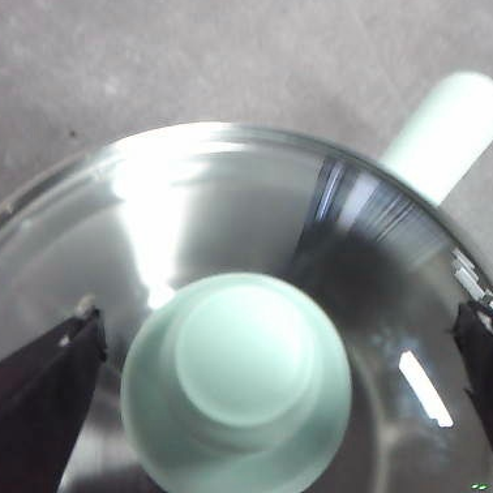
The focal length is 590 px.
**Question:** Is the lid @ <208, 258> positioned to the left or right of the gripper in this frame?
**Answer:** left

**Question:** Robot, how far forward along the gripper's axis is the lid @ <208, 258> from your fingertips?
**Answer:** 2.9 inches

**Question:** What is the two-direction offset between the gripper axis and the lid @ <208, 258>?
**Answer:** left: 1.0 inches / down: 1.0 inches

